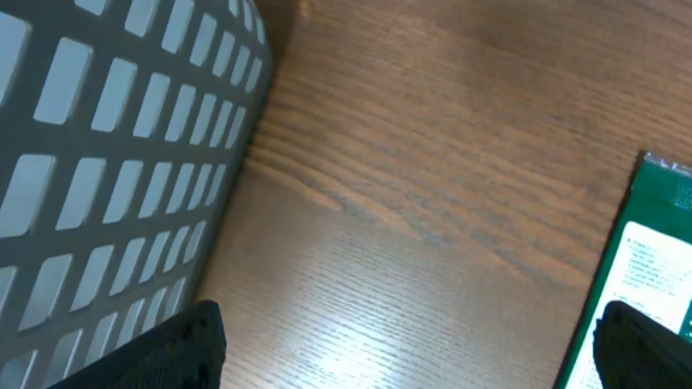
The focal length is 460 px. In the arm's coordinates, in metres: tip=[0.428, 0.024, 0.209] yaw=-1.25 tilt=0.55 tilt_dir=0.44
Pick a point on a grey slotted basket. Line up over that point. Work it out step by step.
Grey slotted basket: pixel (113, 61)
Where the gripper would land: (428, 241)
Gap right in the image ~ -0.104 m
Gap up in the image ~ 0.074 m
Image right, in the arm's axes = (cos(yaw), sin(yaw)) = (cos(-1.25), sin(-1.25)) = (0.315, -0.949)
Image up, in the arm's axes = (-sin(yaw), cos(yaw)) = (0.949, 0.315)
Move = gap right * image right + gap up * image up = -0.104 * (0.315, -0.949) + 0.074 * (0.949, 0.315) = (0.037, 0.122) m
Goal = tip + move = (0.428, 0.024) + (0.037, 0.122) = (0.465, 0.146) m
Distance to move = sqrt(0.037**2 + 0.122**2) = 0.127 m
Lined up before moving (within 0.02 m)? 0.127 >= 0.02, so no
